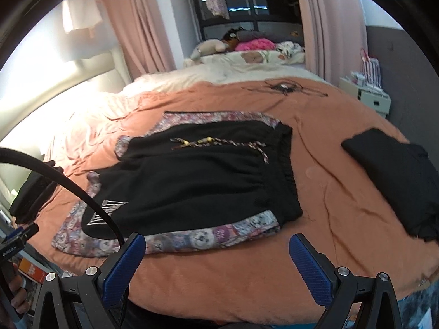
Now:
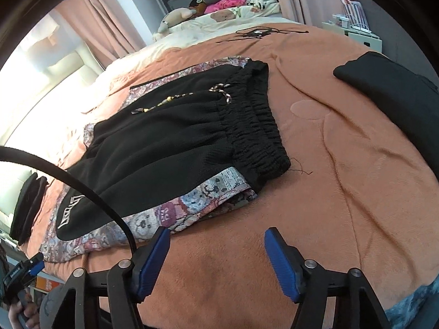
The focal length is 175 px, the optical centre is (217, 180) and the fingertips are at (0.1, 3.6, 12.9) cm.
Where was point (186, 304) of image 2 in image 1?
[229, 295]
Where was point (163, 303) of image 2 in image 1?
[210, 294]
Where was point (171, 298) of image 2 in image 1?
[217, 291]
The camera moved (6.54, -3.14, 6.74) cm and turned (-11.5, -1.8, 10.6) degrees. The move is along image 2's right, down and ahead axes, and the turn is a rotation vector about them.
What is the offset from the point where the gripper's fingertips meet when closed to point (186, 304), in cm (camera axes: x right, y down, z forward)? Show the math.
Same point in image 1: (229, 295)
Lens distortion: too large to triangulate
Estimated depth ≈ 13.1 cm
Right of the camera ≈ -2.9 cm
Down from the camera ≈ 11.6 cm
From the fingertips = (right, down, depth) - fingertips = (-2.9, 11.6, 13.1) - (0.1, 3.6, 12.9) = (-3.0, 8.0, 0.2) cm
Between the fingers? no
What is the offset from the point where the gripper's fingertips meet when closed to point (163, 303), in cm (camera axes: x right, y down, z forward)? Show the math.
Same point in image 1: (210, 294)
Lens distortion: too large to triangulate
Estimated depth ≈ 13.8 cm
Right of the camera ≈ -5.4 cm
Down from the camera ≈ 12.5 cm
From the fingertips = (right, down, depth) - fingertips = (-5.4, 12.5, 13.8) - (0.1, 3.6, 12.9) = (-5.5, 8.9, 0.9) cm
Between the fingers? no
